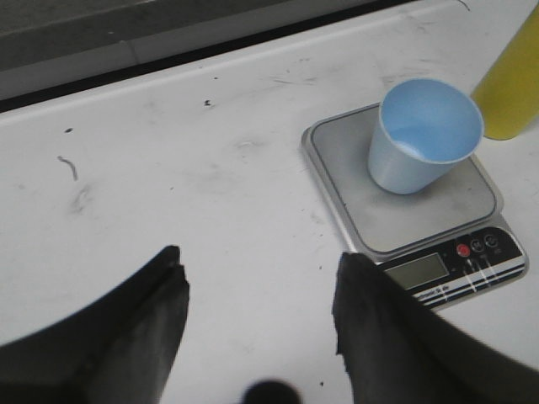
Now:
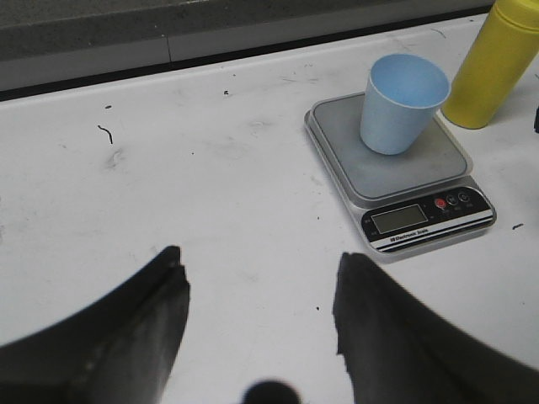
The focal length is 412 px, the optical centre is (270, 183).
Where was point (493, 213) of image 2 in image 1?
[525, 260]
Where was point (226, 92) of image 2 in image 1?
[207, 102]
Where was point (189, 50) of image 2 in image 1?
[160, 50]
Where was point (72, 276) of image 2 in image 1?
hidden
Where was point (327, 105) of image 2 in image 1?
[328, 125]
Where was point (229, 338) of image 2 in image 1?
out of view
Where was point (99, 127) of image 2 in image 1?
[60, 159]
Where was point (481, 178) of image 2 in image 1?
[511, 208]
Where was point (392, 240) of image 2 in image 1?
hidden
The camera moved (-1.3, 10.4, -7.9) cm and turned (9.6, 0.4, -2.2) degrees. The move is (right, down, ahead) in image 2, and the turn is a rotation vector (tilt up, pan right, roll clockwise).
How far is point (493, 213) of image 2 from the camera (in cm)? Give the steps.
Match in image 1: (525, 260)
Lens distortion: small
With the camera's turn undone = (525, 260) rotated by (-9.6, -0.4, 2.2) degrees = (529, 344)
Parallax in y = 344 - 213 = 131 px
Pixels from centre = 344 - 183 = 161 px
Depth = (focal length * move down - pixels from centre * move ahead) / parallax = (412 * 10.4 - 161 * (-7.9)) / 131 = (4284.8 - (-1271.9)) / 131 = 5556.7 / 131 = 42.4 cm
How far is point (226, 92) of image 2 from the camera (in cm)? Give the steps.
Match in image 1: (207, 102)
Lens distortion: small
With the camera's turn undone = (207, 102) rotated by (-9.6, -0.4, 2.2) degrees = (207, 170)
Parallax in y = 170 - 92 = 78 px
Pixels from centre = 170 - 183 = -13 px
Depth = (focal length * move down - pixels from centre * move ahead) / parallax = (412 * 10.4 - (-13) * (-7.9)) / 78 = (4284.8 - 102.7) / 78 = 4182.1 / 78 = 53.6 cm
